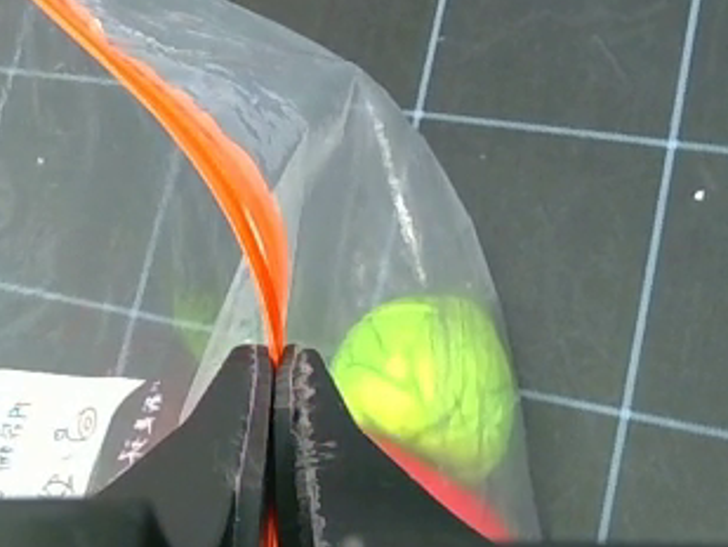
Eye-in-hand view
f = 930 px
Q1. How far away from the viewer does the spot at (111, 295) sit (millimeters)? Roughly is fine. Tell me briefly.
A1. About 438 mm.

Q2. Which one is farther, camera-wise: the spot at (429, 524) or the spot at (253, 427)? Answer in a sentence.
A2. The spot at (253, 427) is deeper.

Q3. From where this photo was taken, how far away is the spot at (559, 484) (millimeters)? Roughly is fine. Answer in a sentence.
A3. It's 359 mm away.

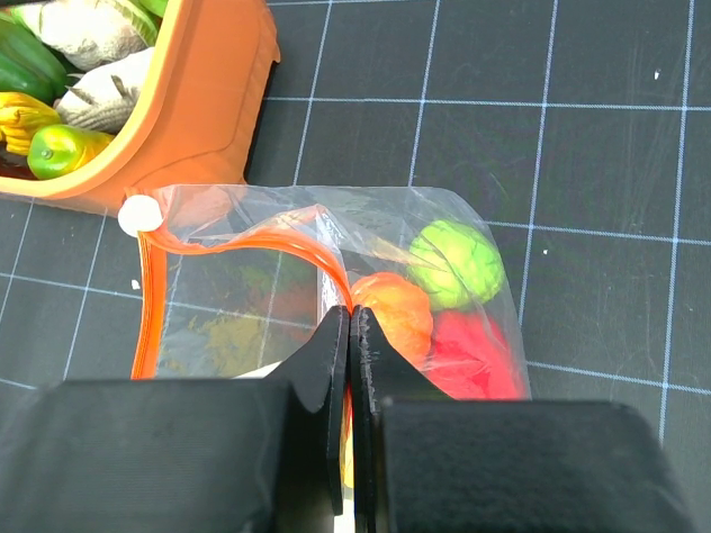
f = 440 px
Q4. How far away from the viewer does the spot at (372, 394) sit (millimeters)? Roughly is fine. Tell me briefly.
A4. About 79 mm.

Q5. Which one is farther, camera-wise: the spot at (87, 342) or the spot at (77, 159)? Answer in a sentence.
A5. The spot at (87, 342) is deeper.

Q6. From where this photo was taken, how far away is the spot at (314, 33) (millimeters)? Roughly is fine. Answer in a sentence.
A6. It's 441 mm away.

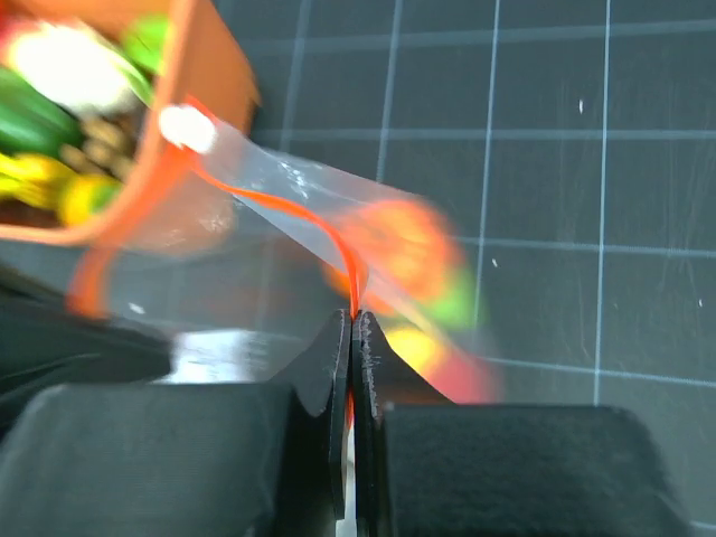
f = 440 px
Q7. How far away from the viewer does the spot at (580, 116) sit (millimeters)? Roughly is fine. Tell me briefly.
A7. About 413 mm.

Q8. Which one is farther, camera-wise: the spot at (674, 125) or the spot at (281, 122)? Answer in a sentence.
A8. The spot at (281, 122) is deeper.

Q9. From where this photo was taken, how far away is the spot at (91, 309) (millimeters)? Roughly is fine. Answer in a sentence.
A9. It's 185 mm away.

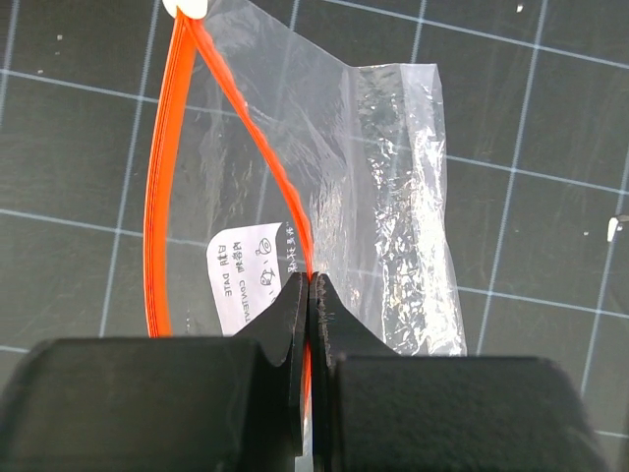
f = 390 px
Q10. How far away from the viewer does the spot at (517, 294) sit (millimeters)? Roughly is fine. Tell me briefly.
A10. About 337 mm.

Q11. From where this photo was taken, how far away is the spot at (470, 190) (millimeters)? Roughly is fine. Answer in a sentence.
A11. It's 330 mm away.

